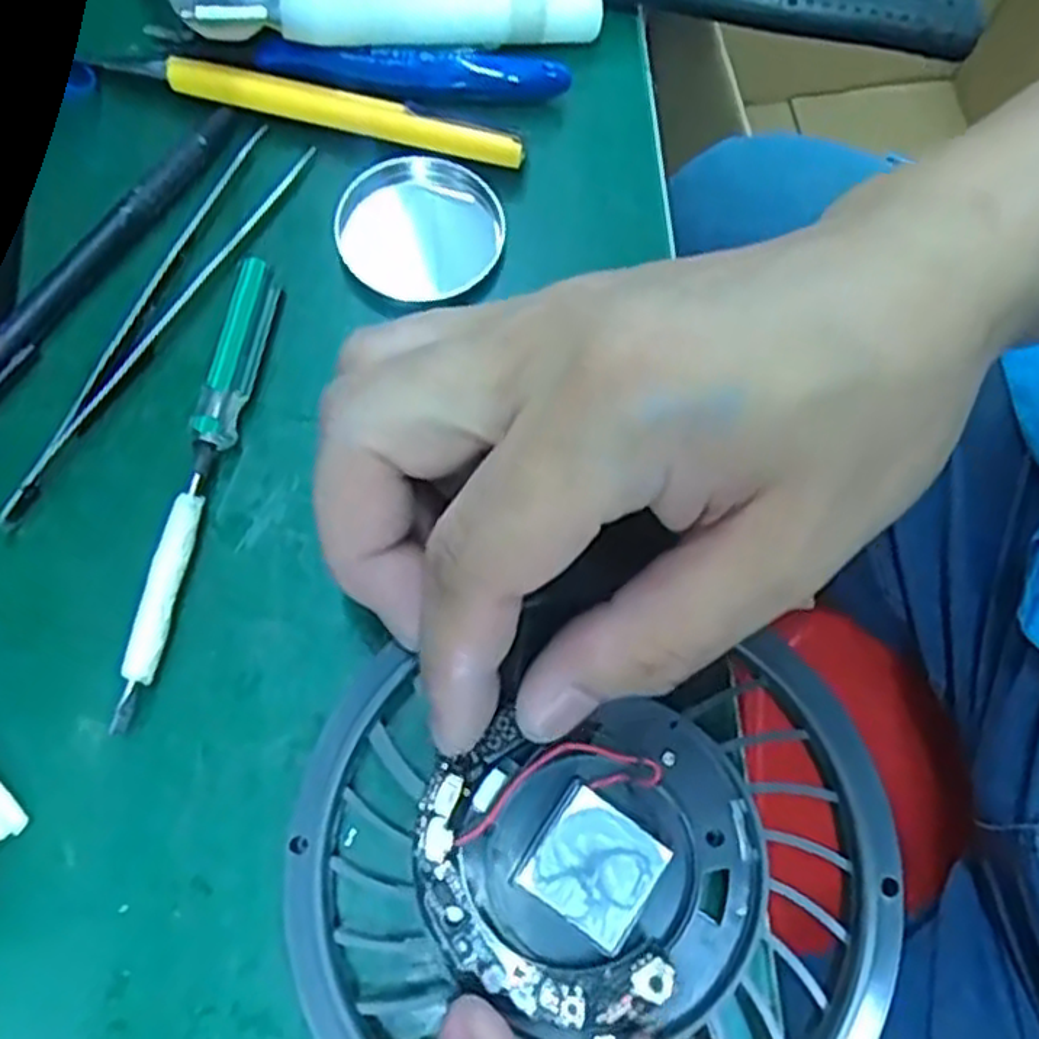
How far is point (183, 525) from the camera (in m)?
0.230
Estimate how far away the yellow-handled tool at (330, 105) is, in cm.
26.6
